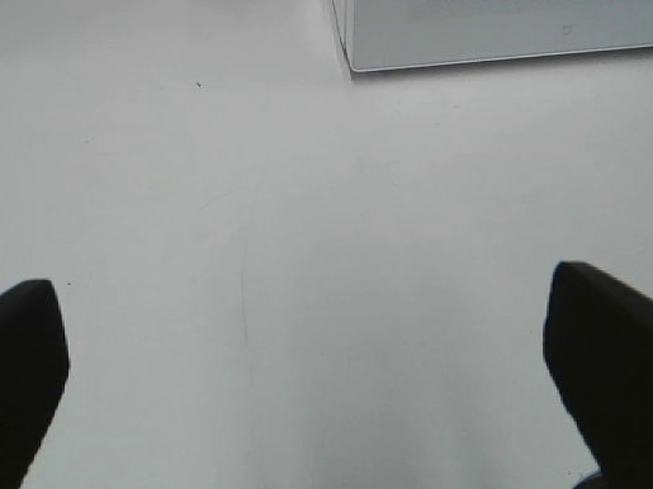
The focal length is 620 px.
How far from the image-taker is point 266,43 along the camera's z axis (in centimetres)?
55.9

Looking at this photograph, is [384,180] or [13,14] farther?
[13,14]

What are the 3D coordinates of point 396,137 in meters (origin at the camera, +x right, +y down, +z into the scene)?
(0.055, -0.084, 0.489)

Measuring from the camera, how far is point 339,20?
0.527 m

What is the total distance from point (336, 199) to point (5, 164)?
25.7cm

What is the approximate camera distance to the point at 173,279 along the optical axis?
1.361 feet

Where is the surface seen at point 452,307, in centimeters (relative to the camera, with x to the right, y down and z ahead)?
(7.9, 3.9, 40.3)

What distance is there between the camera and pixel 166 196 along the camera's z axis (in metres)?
0.455

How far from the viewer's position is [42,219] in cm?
44.4

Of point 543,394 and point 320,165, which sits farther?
point 320,165

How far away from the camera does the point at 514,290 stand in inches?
16.12

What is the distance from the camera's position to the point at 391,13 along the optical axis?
466 mm

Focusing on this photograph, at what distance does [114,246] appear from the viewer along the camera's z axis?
16.94 inches

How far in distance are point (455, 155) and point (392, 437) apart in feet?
0.724

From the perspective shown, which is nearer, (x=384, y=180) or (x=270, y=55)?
(x=384, y=180)

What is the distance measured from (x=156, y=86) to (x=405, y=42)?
213mm

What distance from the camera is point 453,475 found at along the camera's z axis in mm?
346

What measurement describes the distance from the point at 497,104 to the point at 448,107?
0.040 m

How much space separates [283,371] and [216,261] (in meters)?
0.092

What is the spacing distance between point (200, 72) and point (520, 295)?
12.69 inches

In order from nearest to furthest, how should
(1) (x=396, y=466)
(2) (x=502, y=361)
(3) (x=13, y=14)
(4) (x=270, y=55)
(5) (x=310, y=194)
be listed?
(1) (x=396, y=466)
(2) (x=502, y=361)
(5) (x=310, y=194)
(4) (x=270, y=55)
(3) (x=13, y=14)

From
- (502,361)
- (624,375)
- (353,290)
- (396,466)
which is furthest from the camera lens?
(353,290)

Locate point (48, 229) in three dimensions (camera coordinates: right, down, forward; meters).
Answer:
(-0.196, -0.010, 0.438)
